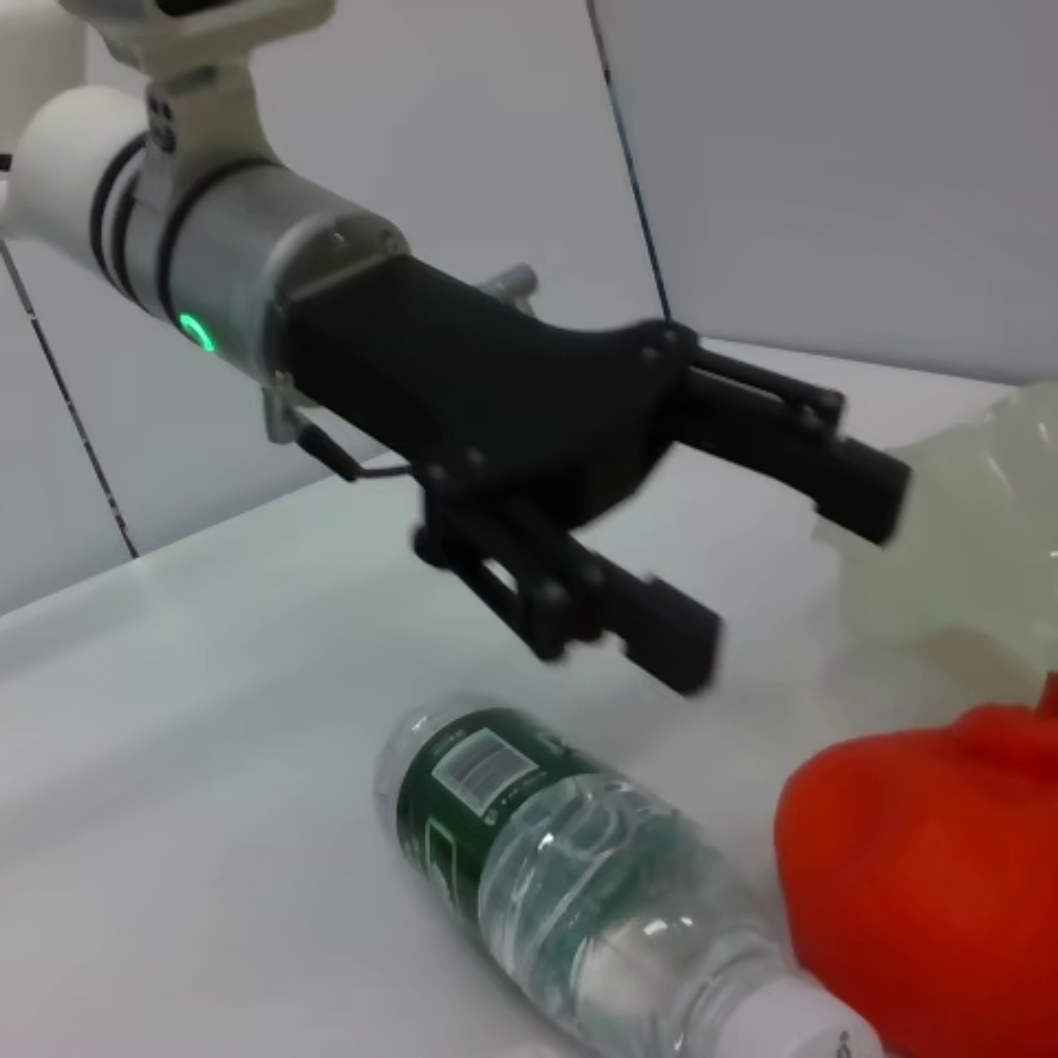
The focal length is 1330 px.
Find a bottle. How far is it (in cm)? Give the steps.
Pixel: (585, 882)
Endpoints: (524, 991), (701, 838)
Span in pixels = sqrt((701 - 524)**2 + (991 - 838)**2) = 234 px
Physical span ~ 5.7 cm
Distance from the camera = focal length * physical span / span in pixels = 1330 * 5.7 / 234 = 32.4 cm
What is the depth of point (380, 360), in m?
0.333
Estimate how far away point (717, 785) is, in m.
0.429
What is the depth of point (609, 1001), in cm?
30.3
